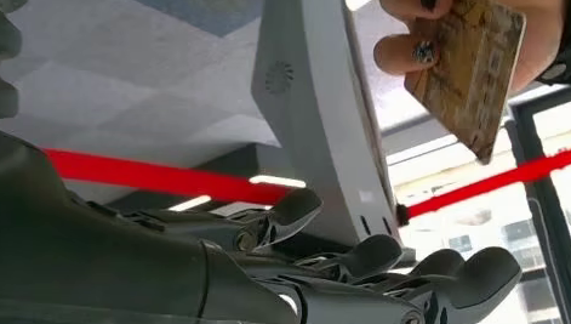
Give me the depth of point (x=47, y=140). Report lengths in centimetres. 282.9 centimetres
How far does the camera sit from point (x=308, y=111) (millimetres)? 1254 millimetres
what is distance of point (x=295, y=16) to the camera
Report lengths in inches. 51.7 inches
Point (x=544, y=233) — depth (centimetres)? 301.2 centimetres
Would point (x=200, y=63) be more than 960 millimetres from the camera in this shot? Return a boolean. True
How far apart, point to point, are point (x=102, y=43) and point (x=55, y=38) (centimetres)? 14.9 centimetres
